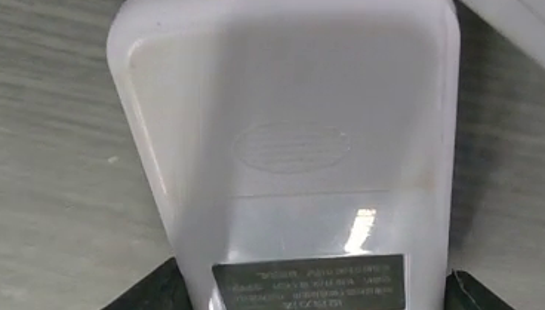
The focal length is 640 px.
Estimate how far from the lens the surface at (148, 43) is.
10.1 centimetres.

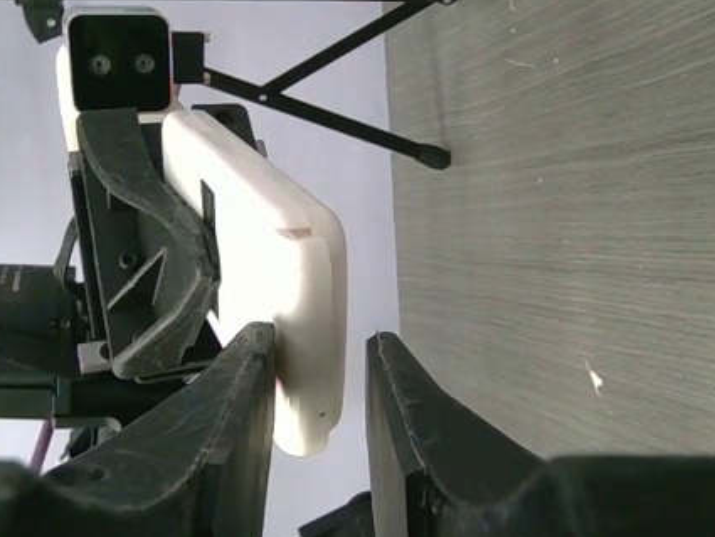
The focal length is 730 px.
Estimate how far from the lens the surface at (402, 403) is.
10.2 centimetres.

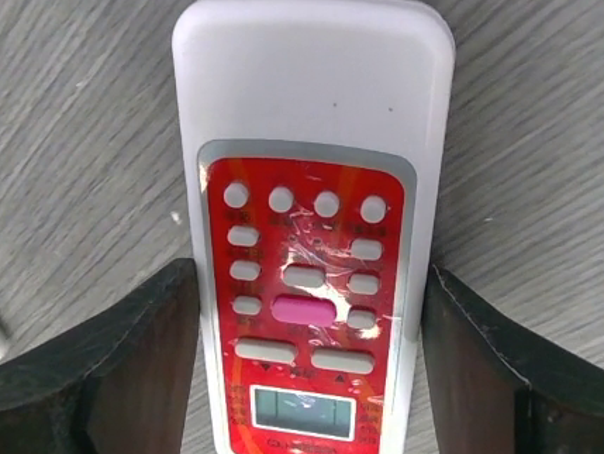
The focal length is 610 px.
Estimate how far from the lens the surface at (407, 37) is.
10.6 centimetres.

